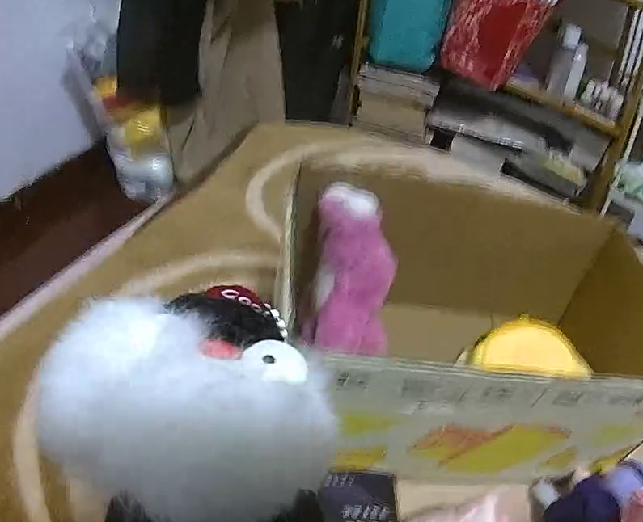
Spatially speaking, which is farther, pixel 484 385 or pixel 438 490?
pixel 438 490

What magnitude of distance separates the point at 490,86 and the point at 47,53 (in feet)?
3.256

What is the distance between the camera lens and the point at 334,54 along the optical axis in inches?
47.58

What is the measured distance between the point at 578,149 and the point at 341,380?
1217 mm

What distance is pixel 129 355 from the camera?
8.2 cm

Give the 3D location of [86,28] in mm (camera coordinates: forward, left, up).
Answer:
(960, 498, 550)

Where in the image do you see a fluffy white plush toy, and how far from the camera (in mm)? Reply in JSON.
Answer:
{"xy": [173, 414], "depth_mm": 74}

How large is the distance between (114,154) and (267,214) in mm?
863

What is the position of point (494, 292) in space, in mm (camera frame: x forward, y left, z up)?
(364, -133, -21)

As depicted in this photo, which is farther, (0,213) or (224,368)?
(0,213)

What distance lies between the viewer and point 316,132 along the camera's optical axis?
2.179 ft

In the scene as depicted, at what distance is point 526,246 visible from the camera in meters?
0.336

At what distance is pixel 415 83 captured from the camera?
112.0 cm

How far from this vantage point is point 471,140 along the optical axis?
1.191m

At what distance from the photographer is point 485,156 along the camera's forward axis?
1201 millimetres

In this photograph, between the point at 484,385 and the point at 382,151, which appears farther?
the point at 382,151

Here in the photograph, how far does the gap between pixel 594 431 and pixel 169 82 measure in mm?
1039

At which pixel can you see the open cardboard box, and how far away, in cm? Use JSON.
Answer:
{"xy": [502, 431], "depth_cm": 23.0}

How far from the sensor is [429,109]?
117.8 cm
